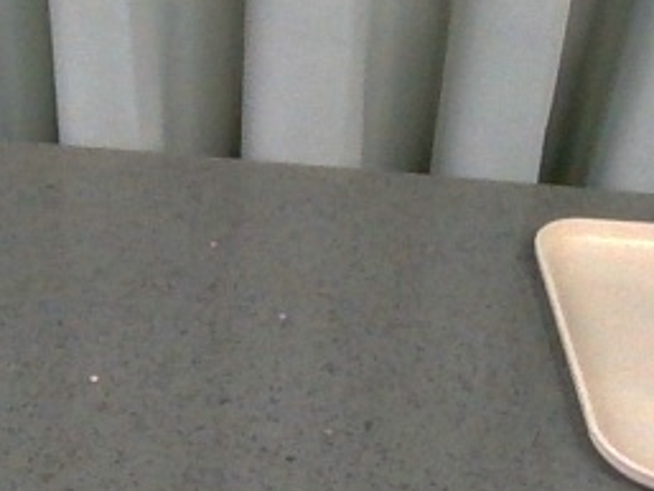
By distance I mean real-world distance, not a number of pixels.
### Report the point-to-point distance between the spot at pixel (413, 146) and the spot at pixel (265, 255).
177 mm

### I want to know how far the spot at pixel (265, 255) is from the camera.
597 mm

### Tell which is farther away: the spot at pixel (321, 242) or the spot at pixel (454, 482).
the spot at pixel (321, 242)

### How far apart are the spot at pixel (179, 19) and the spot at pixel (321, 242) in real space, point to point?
181 mm

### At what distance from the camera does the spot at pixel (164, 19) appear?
659 mm

